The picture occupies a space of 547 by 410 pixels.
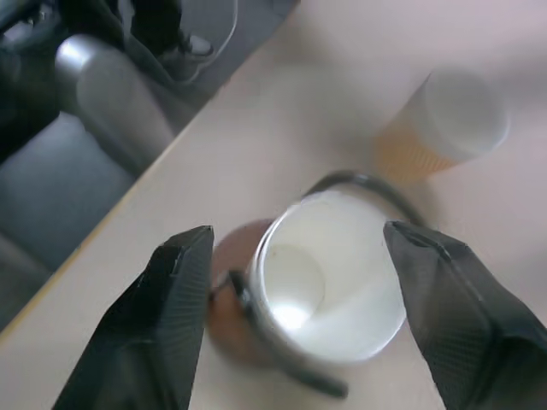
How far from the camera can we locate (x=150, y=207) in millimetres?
243

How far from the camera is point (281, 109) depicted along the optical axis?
294 mm

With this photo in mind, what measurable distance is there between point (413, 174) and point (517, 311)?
0.246 metres

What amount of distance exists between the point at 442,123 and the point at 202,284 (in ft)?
0.711

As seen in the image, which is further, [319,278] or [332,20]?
[332,20]

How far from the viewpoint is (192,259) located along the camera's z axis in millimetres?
80

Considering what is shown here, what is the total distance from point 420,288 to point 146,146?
38.8 centimetres

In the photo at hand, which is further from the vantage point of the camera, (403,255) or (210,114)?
(210,114)

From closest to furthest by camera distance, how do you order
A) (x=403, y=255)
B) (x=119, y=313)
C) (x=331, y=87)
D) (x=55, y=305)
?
1. (x=119, y=313)
2. (x=403, y=255)
3. (x=55, y=305)
4. (x=331, y=87)

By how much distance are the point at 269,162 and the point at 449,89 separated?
14.2cm

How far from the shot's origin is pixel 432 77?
24.0cm

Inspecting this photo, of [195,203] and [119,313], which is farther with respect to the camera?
[195,203]

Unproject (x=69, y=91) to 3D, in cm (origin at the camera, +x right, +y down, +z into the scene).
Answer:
(-22.3, -12.6, 36.9)

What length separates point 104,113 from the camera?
37.8 cm

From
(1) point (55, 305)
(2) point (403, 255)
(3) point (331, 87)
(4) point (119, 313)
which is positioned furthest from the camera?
(3) point (331, 87)

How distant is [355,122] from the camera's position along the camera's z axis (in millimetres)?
309

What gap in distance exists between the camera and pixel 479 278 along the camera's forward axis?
0.066m

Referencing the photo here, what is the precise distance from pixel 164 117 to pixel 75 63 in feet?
0.354

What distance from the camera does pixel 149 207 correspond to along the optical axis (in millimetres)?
243

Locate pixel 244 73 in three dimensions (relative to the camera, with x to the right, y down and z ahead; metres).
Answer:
(-0.024, -0.116, 0.296)

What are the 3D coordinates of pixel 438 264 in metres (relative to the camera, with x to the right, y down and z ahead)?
(0.036, 0.013, 0.072)

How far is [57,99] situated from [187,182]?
0.263 m

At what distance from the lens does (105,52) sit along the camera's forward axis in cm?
37.5
